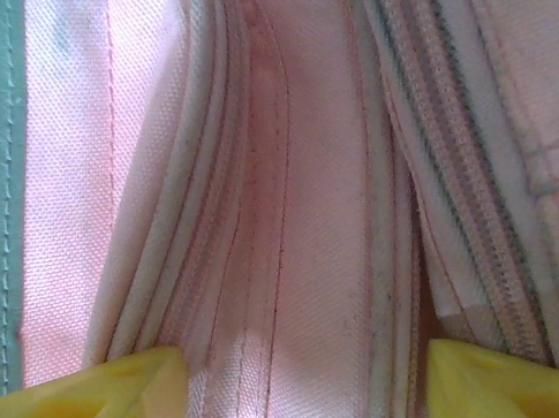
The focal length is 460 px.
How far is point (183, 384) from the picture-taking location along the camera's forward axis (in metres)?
0.095

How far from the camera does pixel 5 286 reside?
0.098 meters

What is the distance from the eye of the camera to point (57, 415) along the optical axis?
0.072 metres

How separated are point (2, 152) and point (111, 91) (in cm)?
2.7

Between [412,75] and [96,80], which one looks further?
[96,80]

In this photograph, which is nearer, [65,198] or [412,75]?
[412,75]

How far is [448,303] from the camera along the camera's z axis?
0.077m

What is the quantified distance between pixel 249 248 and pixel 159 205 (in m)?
0.021

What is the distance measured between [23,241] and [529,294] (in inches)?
3.82

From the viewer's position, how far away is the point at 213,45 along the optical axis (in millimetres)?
82

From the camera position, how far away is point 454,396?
76 millimetres

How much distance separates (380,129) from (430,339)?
41 mm

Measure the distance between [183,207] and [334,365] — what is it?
4.1cm

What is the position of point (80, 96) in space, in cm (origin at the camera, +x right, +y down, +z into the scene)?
(-4.1, -2.3, 9.3)

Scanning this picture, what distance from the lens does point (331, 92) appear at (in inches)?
3.48

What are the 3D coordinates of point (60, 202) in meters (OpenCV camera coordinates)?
(-0.046, -0.001, 0.096)

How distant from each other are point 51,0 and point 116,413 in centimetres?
7.9

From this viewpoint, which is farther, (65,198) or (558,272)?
(65,198)

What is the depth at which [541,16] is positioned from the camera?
0.209 feet

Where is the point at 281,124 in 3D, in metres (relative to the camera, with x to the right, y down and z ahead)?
(0.001, -0.017, 0.092)

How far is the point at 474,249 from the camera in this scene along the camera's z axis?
0.072 meters
